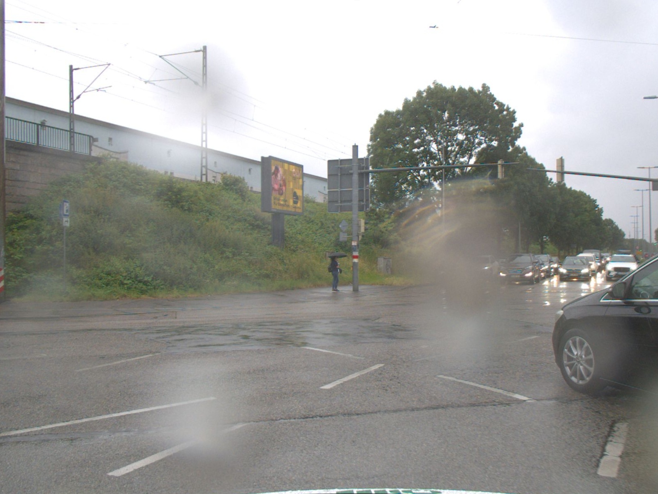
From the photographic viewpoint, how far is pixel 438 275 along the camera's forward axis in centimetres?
4452

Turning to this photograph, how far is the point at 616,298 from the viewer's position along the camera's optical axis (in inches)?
250

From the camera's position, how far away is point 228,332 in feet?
39.5

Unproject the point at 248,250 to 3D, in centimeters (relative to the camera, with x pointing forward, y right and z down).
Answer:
(3266, -395, 14)

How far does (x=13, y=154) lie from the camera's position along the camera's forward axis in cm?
2958

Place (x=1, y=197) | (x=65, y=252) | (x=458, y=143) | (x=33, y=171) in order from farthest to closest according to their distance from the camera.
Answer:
(x=458, y=143) > (x=33, y=171) > (x=65, y=252) > (x=1, y=197)

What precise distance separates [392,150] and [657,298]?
143 ft

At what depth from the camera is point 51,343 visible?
38.4ft

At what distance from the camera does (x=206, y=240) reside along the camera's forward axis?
30.8 m

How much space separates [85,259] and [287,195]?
12437 mm

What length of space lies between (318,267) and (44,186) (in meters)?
13.5

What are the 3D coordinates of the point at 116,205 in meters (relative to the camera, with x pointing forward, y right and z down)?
(29.68, -9.36, -1.74)

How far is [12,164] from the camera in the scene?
2963 cm

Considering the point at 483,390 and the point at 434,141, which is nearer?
the point at 483,390

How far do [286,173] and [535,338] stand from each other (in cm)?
2716

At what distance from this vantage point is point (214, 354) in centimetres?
969

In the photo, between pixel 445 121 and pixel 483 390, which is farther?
pixel 445 121

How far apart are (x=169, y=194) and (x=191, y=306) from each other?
1147 cm

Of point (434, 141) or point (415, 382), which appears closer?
point (415, 382)

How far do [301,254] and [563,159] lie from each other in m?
14.0

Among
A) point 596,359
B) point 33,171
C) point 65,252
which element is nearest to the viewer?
point 596,359

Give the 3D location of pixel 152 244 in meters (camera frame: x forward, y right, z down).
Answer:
(28.91, -7.58, -0.09)

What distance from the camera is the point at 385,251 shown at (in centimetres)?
5096
